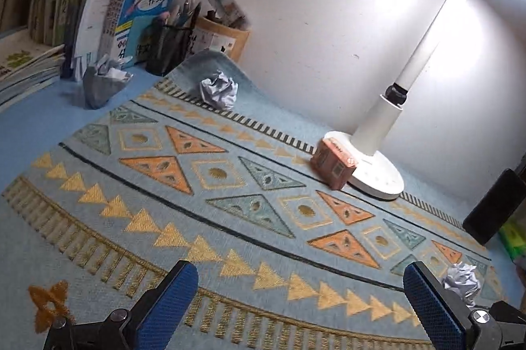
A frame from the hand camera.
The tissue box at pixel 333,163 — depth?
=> around 30.0 cm
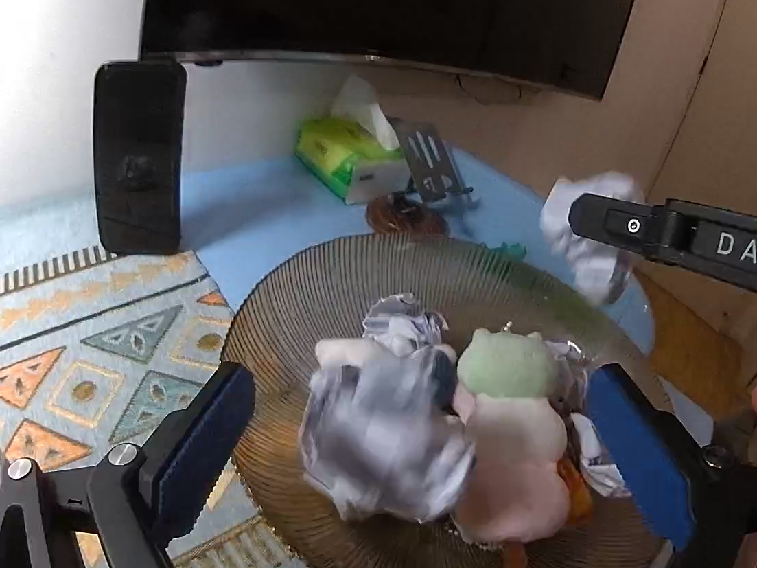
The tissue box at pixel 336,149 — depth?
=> around 45.7 cm
